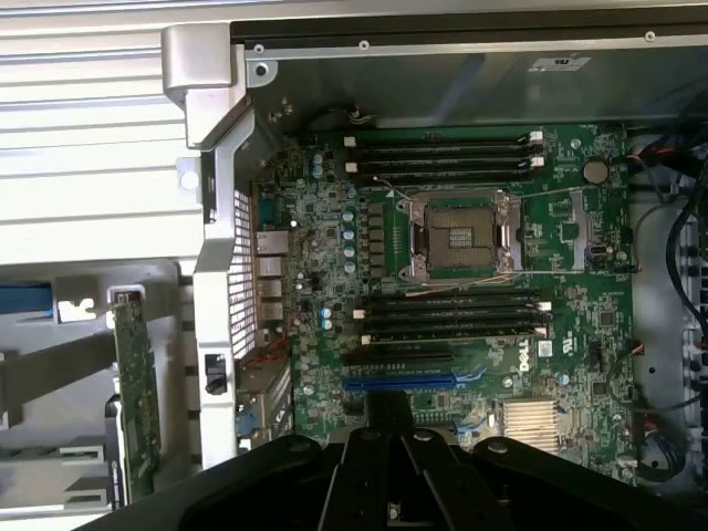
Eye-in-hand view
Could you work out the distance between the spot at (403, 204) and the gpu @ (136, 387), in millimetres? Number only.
247

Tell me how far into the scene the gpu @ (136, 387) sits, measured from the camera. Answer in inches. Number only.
12.5

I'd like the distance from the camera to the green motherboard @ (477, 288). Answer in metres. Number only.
0.355

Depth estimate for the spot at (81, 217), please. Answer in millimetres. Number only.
379

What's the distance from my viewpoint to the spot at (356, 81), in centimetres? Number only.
25.2

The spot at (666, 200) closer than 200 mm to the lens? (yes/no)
no

